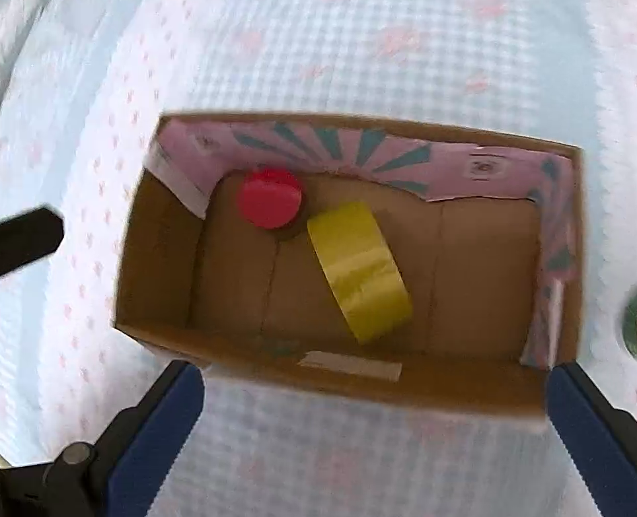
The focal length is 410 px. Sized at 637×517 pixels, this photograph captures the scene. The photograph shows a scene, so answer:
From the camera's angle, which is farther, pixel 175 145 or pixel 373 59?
pixel 373 59

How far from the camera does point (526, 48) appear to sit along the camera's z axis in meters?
0.308

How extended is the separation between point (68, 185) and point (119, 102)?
12.4cm

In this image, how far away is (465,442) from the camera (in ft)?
0.907

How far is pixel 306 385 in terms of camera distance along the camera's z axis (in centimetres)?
22.7

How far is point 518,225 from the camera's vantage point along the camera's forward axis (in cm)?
28.9

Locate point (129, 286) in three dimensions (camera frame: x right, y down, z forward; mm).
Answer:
(-147, 22, 288)

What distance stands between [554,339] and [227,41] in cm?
43.3

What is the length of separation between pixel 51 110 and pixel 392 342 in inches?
22.84

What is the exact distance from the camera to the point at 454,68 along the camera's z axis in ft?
1.069

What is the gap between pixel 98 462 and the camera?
0.069 m

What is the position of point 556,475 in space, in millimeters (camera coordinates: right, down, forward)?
(182, 176, 247)

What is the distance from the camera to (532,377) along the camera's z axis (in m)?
0.232

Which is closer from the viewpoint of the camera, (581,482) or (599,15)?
(581,482)

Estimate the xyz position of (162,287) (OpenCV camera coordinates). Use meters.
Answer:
(-0.131, 0.025, 0.321)

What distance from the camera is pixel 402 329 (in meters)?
0.303

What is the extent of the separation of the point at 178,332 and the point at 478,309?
230 mm

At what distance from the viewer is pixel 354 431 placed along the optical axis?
304 millimetres

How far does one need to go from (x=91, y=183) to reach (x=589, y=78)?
551mm

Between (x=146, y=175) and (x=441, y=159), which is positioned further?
(x=146, y=175)

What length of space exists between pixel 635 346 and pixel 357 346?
221 mm
